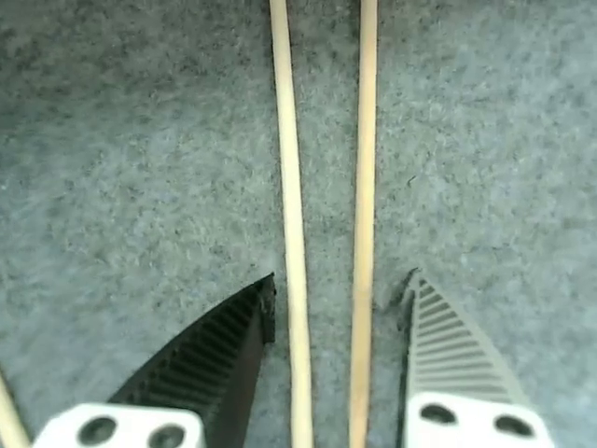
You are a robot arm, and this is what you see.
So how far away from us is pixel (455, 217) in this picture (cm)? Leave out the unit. 12.8
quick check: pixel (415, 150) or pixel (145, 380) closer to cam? pixel (145, 380)
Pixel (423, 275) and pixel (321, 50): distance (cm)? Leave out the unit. 8.0
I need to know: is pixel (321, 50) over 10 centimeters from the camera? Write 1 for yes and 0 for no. 1
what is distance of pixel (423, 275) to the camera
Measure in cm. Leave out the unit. 12.1
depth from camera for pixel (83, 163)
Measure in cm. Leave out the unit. 13.8
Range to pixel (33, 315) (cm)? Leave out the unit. 12.9
